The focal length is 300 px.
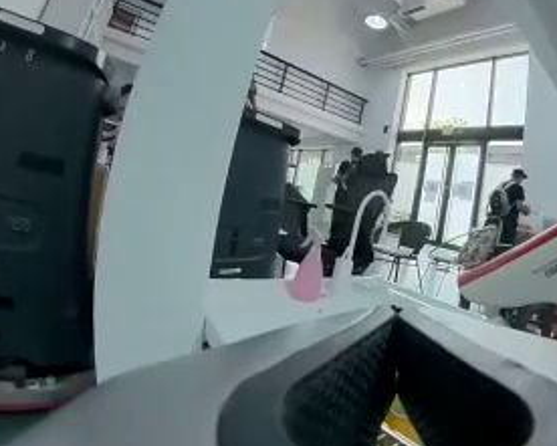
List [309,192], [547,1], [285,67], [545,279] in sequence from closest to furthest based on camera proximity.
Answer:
1. [545,279]
2. [547,1]
3. [285,67]
4. [309,192]

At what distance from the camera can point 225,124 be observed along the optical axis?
1.918 ft

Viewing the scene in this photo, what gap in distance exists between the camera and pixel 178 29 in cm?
50.2

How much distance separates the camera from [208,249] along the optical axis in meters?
0.626

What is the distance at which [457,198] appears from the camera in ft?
17.082

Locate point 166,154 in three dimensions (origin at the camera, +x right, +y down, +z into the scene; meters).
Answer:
(-0.200, -0.113, 0.553)

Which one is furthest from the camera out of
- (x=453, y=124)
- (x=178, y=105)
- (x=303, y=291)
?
(x=453, y=124)

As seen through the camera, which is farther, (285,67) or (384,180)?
(285,67)

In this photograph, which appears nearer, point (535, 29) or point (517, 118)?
point (535, 29)

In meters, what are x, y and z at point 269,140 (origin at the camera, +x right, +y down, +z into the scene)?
(-0.043, -0.305, 1.149)

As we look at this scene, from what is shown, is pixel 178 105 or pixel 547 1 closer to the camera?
pixel 178 105

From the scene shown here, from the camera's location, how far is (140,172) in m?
0.541

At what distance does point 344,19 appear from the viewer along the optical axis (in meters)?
6.126

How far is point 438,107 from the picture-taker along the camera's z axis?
5.564 metres

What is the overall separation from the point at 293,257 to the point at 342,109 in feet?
19.820

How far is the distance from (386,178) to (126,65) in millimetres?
5442

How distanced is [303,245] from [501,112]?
5006 mm

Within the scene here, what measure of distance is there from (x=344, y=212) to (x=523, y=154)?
419.3cm

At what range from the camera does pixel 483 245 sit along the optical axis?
1.653 meters

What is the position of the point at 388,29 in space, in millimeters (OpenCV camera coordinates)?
(2368, -4671, 6052)

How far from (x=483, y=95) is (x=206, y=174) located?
6.117 m

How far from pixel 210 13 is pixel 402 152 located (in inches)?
259.25

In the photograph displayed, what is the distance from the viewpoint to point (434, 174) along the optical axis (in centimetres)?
564.0
